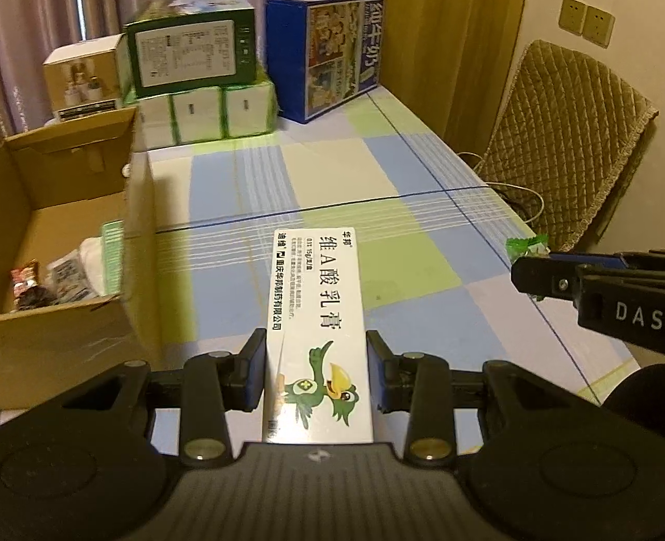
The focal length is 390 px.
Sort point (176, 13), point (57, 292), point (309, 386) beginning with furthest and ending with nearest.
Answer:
point (176, 13) → point (57, 292) → point (309, 386)

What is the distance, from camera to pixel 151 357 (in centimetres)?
27.7

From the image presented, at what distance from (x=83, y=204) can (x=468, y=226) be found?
0.552 m

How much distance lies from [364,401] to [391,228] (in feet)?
1.259

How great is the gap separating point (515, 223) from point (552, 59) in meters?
0.599

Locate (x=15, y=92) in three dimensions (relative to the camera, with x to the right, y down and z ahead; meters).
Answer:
(-1.349, -0.731, 1.100)

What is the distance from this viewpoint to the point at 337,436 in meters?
0.123

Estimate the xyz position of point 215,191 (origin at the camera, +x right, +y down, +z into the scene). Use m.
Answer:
(-0.165, -0.110, 0.521)

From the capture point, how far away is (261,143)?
618mm

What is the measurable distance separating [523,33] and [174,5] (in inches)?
36.87

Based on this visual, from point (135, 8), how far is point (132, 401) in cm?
164.0

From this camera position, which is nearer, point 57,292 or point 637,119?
point 57,292

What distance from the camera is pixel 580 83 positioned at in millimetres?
714

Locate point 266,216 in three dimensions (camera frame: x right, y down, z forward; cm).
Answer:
(-8.6, -7.0, 49.5)

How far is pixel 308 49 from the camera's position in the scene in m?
0.573

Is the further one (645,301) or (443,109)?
(443,109)

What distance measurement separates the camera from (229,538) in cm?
4.3

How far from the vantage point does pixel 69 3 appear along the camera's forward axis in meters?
0.963

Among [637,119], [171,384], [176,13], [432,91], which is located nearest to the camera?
[171,384]

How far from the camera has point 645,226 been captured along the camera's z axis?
702 millimetres

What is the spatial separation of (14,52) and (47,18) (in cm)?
20.7

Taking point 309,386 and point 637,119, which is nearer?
point 309,386

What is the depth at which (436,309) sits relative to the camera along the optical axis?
15.96 inches
